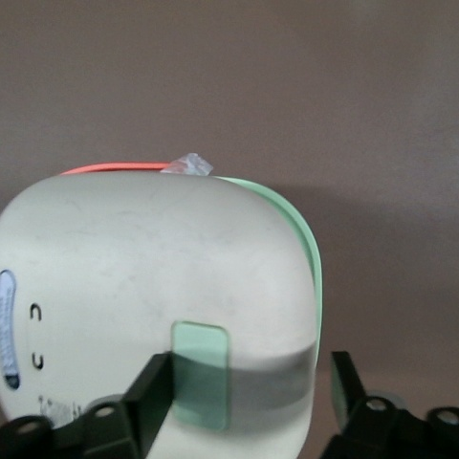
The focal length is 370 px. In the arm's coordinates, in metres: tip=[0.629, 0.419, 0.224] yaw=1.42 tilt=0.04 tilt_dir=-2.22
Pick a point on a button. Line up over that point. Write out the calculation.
Button: pixel (200, 374)
Going straight down, the gripper lands at: (255, 356)
Offset right in the image ≈ -0.020 m
Offset up in the image ≈ 0.000 m
Image right, in the arm's axes = (cos(yaw), sin(yaw)) = (cos(1.42), sin(1.42)) = (0.150, 0.989)
Image up, in the arm's axes = (-sin(yaw), cos(yaw)) = (-0.989, 0.150)
Move = offset right × image right + offset up × image up = -0.020 × (0.150, 0.989) + 0.000 × (-0.989, 0.150) = (-0.003, -0.020) m
New position = tip + move = (0.629, 0.419) + (-0.003, -0.020) = (0.626, 0.399) m
Distance to move = √((-0.003)² + (-0.020)²) = 0.02022 m
Lined up before the move (within 0.02 m)? 0.02022 ≥ 0.02, so no
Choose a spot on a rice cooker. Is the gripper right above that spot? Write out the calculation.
Rice cooker: pixel (151, 306)
Going straight down, the gripper lands at: (255, 356)
Offset right in the image ≈ -0.039 m
Offset up in the image ≈ 0.025 m
Image right, in the arm's axes = (cos(yaw), sin(yaw)) = (cos(1.42), sin(1.42)) = (0.150, 0.989)
Image up, in the arm's axes = (-sin(yaw), cos(yaw)) = (-0.989, 0.150)
Move = offset right × image right + offset up × image up = -0.039 × (0.150, 0.989) + 0.025 × (-0.989, 0.150) = (-0.031, -0.035) m
New position = tip + move = (0.629, 0.419) + (-0.031, -0.035) = (0.598, 0.384) m
Distance to move = √((-0.031)² + (-0.035)²) = 0.047 m
Lined up (within 0.02 m)? 0.047 ≥ 0.02, so no
